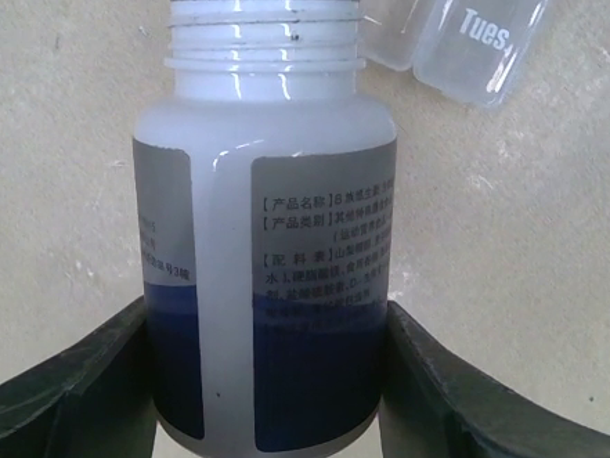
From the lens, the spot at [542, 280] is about 21.8 centimetres away.
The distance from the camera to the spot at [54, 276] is 22.2 centimetres.
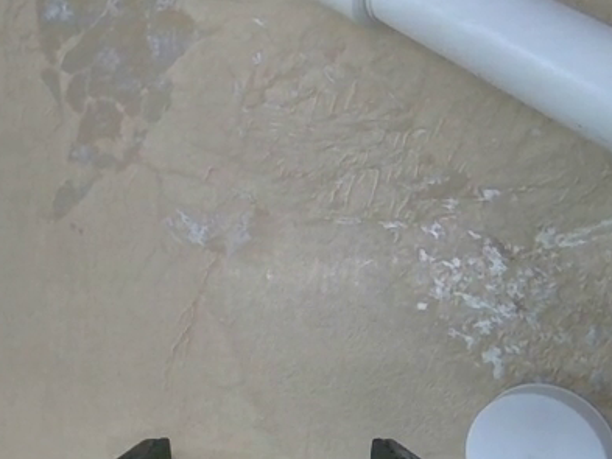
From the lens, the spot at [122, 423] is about 29.2 centimetres away.
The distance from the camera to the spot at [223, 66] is 26.2 centimetres.
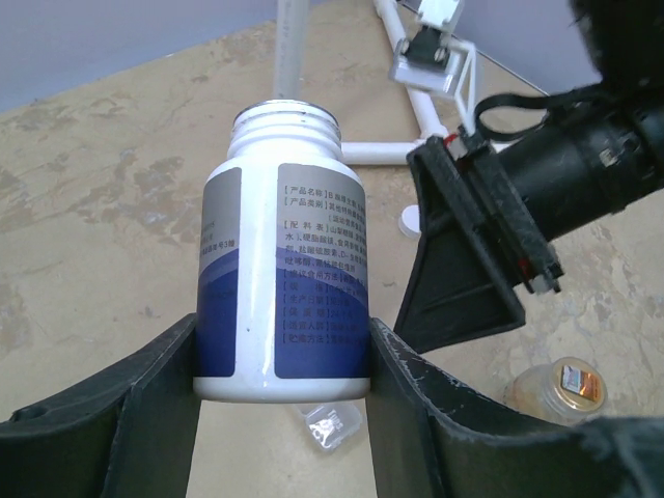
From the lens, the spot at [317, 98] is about 60.1 centimetres away.
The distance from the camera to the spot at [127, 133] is 51.3 centimetres.
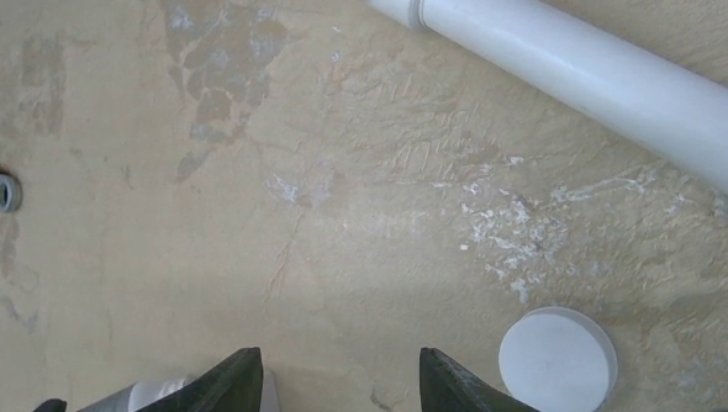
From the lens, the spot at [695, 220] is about 17.8 centimetres away.
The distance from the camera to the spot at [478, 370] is 22.1 centimetres.
